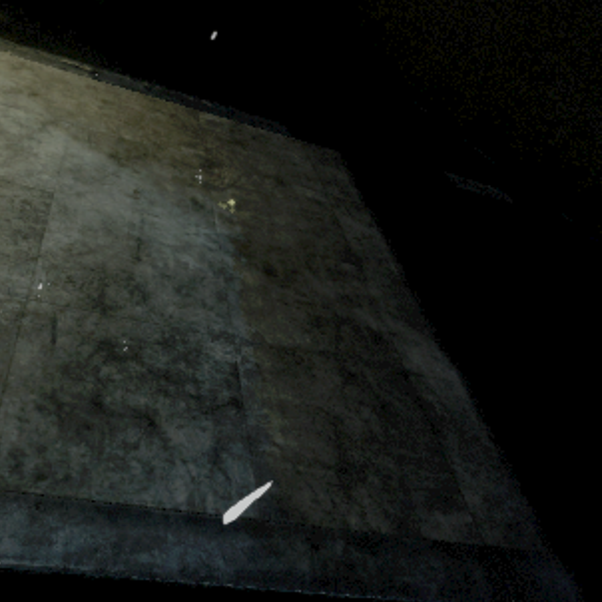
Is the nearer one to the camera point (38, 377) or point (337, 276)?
point (38, 377)

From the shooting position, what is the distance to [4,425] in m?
2.81

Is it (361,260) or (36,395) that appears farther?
(361,260)

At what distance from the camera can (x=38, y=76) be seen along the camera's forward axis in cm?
590

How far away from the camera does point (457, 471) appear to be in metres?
3.88

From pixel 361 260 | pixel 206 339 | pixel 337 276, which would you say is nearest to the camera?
pixel 206 339

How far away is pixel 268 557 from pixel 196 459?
1.88 feet

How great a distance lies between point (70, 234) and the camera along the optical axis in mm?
4126

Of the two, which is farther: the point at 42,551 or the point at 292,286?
the point at 292,286

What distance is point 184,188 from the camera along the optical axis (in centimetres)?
527

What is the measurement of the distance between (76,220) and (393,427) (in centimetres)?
250

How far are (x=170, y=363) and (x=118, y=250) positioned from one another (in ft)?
3.51

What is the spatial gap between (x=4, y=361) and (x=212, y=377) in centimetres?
112

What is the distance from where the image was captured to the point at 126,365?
3416mm

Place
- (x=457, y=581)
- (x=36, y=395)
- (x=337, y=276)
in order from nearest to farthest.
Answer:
(x=36, y=395) → (x=457, y=581) → (x=337, y=276)

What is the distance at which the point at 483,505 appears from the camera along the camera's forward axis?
375cm

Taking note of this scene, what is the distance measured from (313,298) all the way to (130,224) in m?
1.45

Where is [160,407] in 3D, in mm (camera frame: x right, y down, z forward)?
(-745, 552, 3289)

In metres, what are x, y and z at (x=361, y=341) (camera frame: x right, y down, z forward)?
(0.40, 0.28, 4.53)

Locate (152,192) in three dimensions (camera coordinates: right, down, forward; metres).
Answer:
(-1.22, -0.88, 5.01)

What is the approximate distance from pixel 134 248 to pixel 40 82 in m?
2.67

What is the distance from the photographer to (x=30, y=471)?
270 centimetres

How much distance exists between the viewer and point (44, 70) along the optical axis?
6.06 metres
